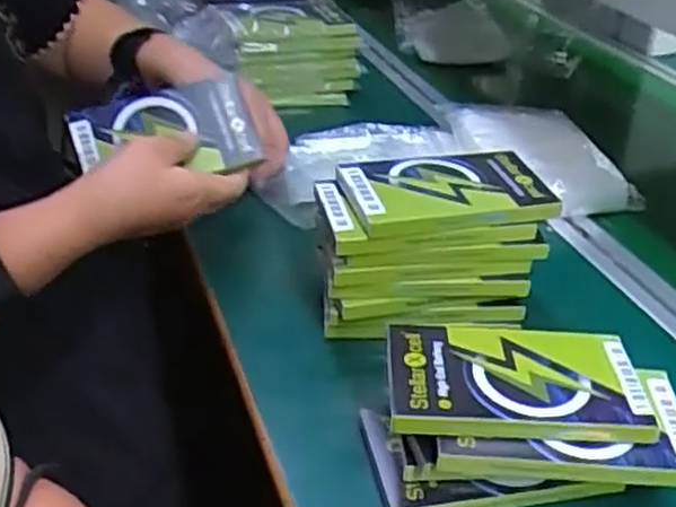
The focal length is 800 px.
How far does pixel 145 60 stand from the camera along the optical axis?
2.459 ft

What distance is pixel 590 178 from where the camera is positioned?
68.1 cm

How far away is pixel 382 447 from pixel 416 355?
0.189 feet

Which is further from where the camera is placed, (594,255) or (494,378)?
(594,255)

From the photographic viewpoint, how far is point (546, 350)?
1.463ft

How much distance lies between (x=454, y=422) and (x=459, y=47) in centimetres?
78.3

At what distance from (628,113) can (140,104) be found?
60.3 centimetres

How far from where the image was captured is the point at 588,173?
68.3 centimetres

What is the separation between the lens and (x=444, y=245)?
1.671 ft

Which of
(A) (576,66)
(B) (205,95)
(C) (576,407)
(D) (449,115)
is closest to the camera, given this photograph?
(C) (576,407)

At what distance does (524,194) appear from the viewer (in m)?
0.529

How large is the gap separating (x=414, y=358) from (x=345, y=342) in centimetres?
12.0

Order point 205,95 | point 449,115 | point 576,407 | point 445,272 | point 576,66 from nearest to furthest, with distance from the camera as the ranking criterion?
point 576,407, point 445,272, point 205,95, point 449,115, point 576,66

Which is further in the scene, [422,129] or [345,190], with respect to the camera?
[422,129]

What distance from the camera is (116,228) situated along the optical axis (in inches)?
21.44

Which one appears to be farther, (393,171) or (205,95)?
(205,95)

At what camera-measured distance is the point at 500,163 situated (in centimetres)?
55.0

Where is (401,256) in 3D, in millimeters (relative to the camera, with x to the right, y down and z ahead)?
(40, 2, 510)

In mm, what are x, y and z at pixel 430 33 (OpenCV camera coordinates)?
(123, -293, 1063)

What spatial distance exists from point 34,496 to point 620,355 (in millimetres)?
306

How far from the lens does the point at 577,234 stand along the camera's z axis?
67.0 cm

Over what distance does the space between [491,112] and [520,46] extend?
337mm

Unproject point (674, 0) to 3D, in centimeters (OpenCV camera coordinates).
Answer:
(22.4, -16.8, 52.5)
